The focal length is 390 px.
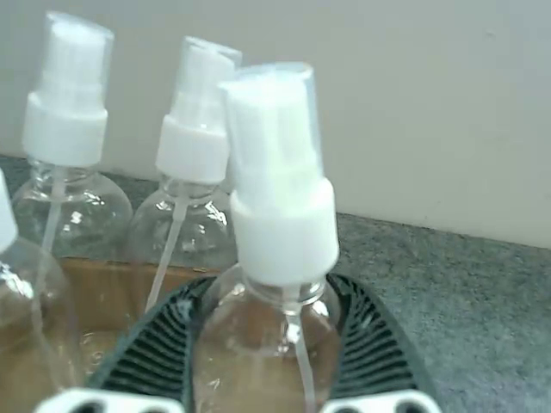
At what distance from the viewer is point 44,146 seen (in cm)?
12.6

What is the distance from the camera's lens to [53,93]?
0.396 ft

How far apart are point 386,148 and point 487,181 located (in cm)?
9.2

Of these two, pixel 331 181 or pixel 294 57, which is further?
pixel 331 181

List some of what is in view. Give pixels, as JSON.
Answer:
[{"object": "held bottle", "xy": [274, 319]}]

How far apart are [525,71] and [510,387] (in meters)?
0.23

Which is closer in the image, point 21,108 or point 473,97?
point 473,97

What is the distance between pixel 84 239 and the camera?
15.2cm

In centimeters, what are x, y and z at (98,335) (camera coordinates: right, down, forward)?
(-9.5, 6.6, 19.9)

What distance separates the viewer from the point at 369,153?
337mm

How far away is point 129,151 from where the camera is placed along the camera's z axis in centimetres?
36.3

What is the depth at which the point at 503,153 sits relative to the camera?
0.32 m

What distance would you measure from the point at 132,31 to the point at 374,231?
0.26 meters

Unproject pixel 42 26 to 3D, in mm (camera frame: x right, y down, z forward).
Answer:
(-200, -149, 319)

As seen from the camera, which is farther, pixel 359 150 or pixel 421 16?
pixel 359 150

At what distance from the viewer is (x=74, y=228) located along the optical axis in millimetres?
147

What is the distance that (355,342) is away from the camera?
0.09 metres

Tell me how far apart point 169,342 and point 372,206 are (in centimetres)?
29.0
